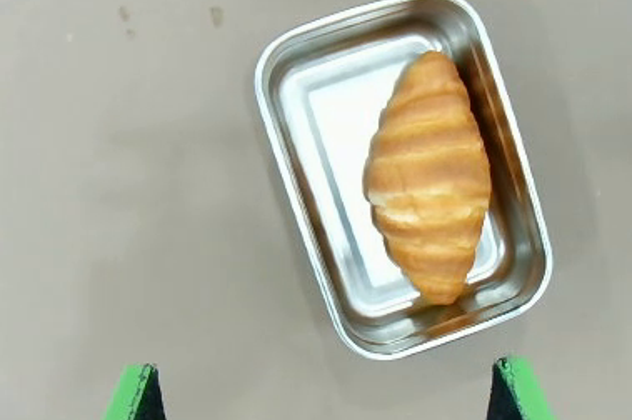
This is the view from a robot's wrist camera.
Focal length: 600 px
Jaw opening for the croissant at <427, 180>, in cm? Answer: That'd be about 6.8 centimetres.
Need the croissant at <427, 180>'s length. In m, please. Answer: That's around 0.125 metres.
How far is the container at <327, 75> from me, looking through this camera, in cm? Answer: The container at <327, 75> sits about 35.6 centimetres away.
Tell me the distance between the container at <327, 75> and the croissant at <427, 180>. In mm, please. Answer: Straight line: 90 millimetres.
